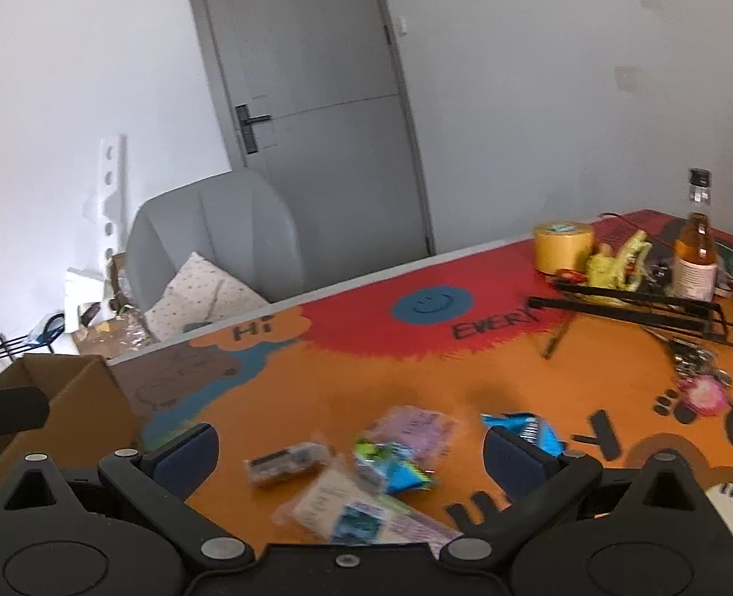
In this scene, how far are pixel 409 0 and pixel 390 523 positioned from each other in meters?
1.83

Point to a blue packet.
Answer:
(524, 428)

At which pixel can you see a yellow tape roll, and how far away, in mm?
(561, 245), 460 mm

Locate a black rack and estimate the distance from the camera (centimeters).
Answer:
(628, 305), 38.3 centimeters

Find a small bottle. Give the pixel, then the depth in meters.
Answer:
(694, 262), 0.337 meters

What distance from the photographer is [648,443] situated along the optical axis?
0.753 feet

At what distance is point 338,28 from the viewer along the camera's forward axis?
65.10 inches

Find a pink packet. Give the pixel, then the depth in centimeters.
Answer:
(414, 425), 26.4 centimeters

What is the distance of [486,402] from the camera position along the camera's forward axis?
1.016 feet

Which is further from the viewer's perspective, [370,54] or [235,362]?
[370,54]

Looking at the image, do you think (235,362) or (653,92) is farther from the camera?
(653,92)

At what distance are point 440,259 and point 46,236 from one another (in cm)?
195.2

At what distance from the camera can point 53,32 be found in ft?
4.16

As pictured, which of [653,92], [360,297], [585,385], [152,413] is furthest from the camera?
[653,92]

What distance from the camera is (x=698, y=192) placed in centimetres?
31.7

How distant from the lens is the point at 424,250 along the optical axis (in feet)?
7.08

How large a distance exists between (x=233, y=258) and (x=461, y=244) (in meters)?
1.05

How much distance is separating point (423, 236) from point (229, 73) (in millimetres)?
1231

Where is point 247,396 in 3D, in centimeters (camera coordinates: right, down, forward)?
(-11.2, 9.2, 38.1)

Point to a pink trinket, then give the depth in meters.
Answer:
[704,397], 0.240 meters

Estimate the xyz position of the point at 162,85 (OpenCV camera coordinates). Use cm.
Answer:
(-89.1, -96.5, 155.1)

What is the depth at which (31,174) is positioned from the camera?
1.48 meters

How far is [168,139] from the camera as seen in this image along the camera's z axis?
164.5 centimetres
